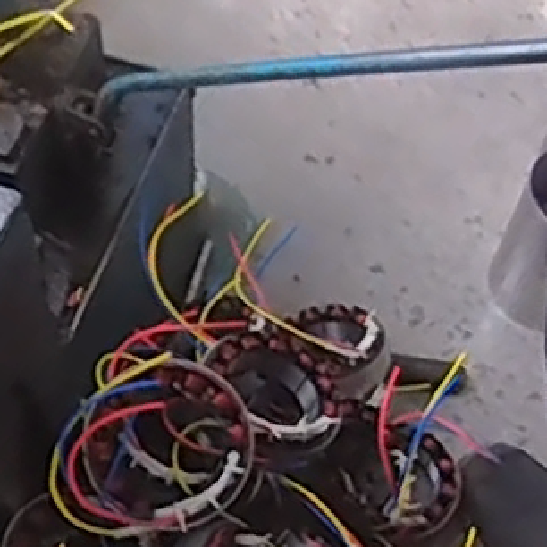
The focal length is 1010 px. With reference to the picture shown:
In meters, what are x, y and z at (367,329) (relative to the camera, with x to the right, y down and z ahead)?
(0.086, 0.053, 0.941)

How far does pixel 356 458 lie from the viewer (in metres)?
0.922

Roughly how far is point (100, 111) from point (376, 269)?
17.63 inches

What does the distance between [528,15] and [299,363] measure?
716 millimetres

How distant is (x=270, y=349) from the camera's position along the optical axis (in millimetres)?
810

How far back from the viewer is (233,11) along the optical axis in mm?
1280

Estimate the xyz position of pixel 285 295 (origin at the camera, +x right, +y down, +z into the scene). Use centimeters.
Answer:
(1.2, 2.4, 107.5)

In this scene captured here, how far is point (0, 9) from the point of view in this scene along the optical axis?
0.692 m

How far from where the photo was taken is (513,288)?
3.568 ft

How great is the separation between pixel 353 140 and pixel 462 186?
0.439ft

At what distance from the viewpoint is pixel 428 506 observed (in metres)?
0.921

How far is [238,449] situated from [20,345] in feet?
0.666

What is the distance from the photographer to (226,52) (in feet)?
4.168

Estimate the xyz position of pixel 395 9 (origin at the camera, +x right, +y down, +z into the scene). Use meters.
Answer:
(0.152, -0.326, 1.327)

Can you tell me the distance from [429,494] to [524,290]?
270 millimetres

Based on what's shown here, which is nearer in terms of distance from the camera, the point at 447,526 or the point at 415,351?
the point at 447,526

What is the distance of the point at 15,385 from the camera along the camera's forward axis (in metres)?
0.793

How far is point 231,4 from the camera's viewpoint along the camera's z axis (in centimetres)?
128.6

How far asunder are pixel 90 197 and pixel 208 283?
294 mm
